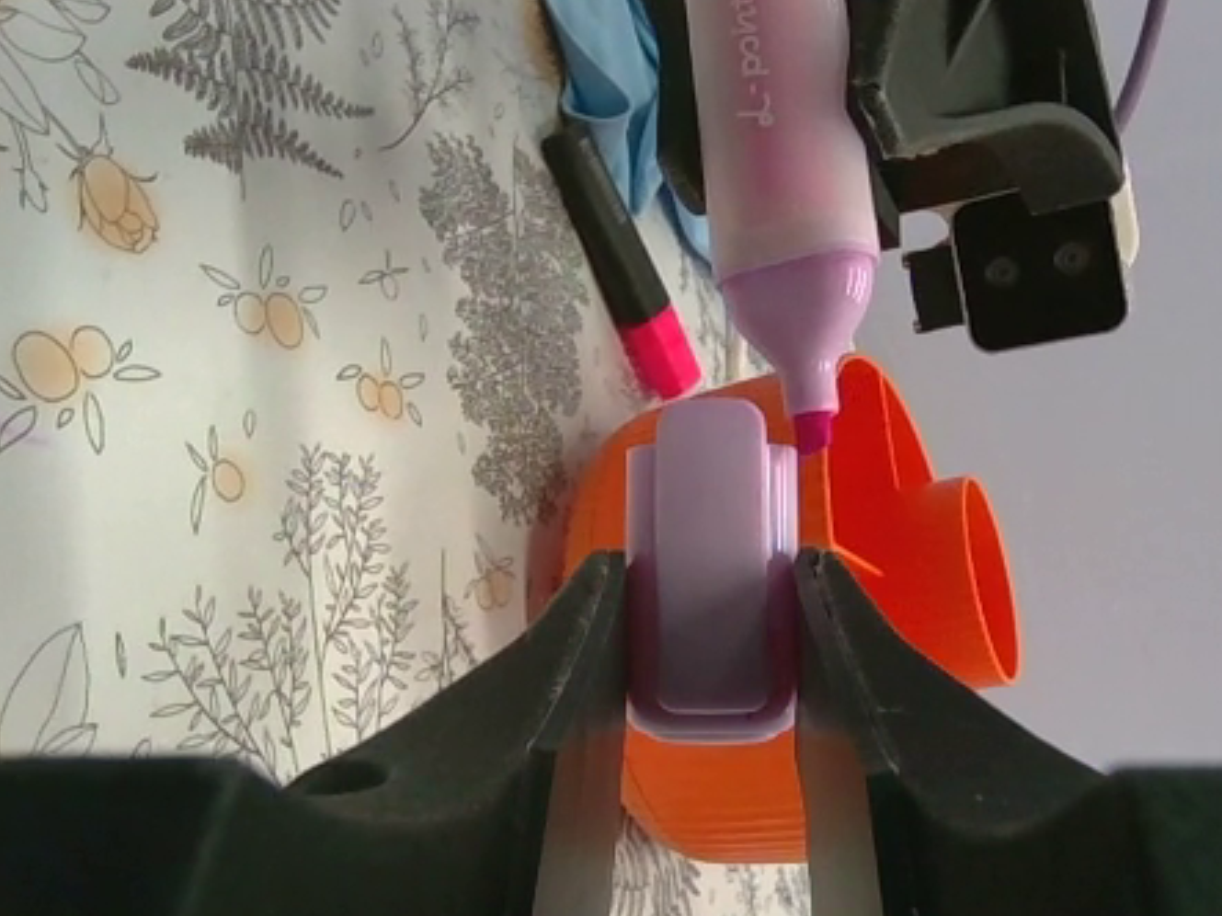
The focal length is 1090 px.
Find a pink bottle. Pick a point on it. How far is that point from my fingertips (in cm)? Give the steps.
Where the fingertips would meet: at (713, 573), depth ≈ 14.9 cm
Pink bottle: at (787, 166), depth ≈ 14.6 cm
Ahead = object depth - fingertip depth = 14.6 - 14.9 = -0.3 cm
Right of the fingertips ≈ 1.0 cm
Down from the fingertips ≈ -5.5 cm
Total distance = sqrt(ahead^2 + right^2 + down^2) = sqrt((-0.3)^2 + 1.0^2 + (-5.5)^2) = 5.6 cm
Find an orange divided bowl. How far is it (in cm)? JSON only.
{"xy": [922, 544], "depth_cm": 29.9}
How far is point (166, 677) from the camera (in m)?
0.198
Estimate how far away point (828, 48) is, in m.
0.150
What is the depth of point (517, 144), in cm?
36.2
